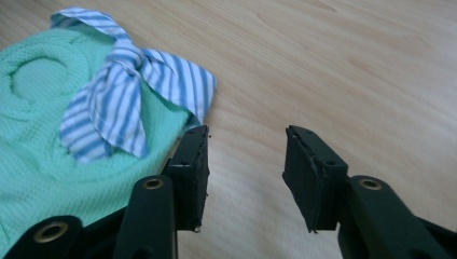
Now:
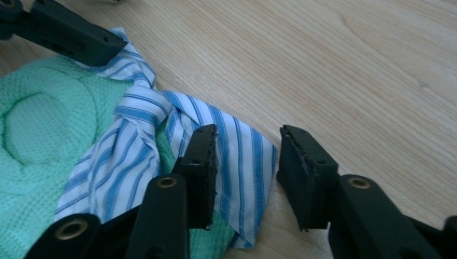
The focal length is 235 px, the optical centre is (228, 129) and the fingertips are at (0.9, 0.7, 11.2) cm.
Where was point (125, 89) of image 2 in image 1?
[112, 46]
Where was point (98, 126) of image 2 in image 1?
[91, 72]
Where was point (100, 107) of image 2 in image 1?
[91, 61]
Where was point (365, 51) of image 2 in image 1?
[272, 31]
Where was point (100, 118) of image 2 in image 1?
[92, 68]
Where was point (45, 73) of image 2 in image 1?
[45, 41]
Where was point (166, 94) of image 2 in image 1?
[142, 50]
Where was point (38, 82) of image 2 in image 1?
[39, 48]
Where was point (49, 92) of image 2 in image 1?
[49, 54]
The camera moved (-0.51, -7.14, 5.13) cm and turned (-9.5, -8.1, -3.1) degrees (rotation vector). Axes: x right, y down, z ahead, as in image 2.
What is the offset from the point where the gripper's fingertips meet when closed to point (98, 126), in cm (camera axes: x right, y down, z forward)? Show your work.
In image 1: (91, 72)
Lens distortion: small
Without the rotation = (91, 72) rotated by (9.5, 8.1, 3.1) degrees = (130, 28)
Disparity in y = 28 − 126 = -98 px
Pixels from centre = 28 − 129 = -101 px
Depth = (focal length × move down − pixels from centre × move ahead) ÷ disparity = (235 × (-7.14) − (-101) × 5.13) ÷ (-98) = (-1677.9 − (-518.13)) ÷ (-98) = -1159.77 ÷ (-98) = 11.8 cm
Right of the camera = (x − centre x) × depth ÷ focal length = (98 − 228) × 11.8 ÷ 235 = -6.5 cm
Down from the camera = (y − centre y) × depth ÷ focal length = (126 − 129) × 11.8 ÷ 235 = -0.2 cm
Offset = (right, down, depth) − fingertips = (-6.5, -0.2, 11.8) − (0.9, 0.7, 11.2) = (-7.4, -0.9, 0.6) cm
Would the fingertips close on that exact spot? no
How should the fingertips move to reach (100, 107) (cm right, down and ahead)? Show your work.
In image 1: (91, 61)
Lens distortion: small
Without the rotation = (91, 61) rotated by (9.5, 8.1, 3.1) degrees = (130, 16)
Disparity in y = 16 − 107 = -91 px
Pixels from centre = 16 − 129 = -113 px
Depth = (focal length × move down − pixels from centre × move ahead) ÷ disparity = (235 × (-7.14) − (-113) × 5.13) ÷ (-91) = (-1677.9 − (-579.69)) ÷ (-91) = -1098.21 ÷ (-91) = 12.1 cm
Right of the camera = (x − centre x) × depth ÷ focal length = (100 − 228) × 12.1 ÷ 235 = -6.6 cm
Down from the camera = (y − centre y) × depth ÷ focal length = (107 − 129) × 12.1 ÷ 235 = -1.1 cm
Offset = (right, down, depth) − fingertips = (-6.6, -1.1, 12.1) − (0.9, 0.7, 11.2) = (-7.5, -1.8, 0.9) cm
Would the fingertips close on that exact spot? no
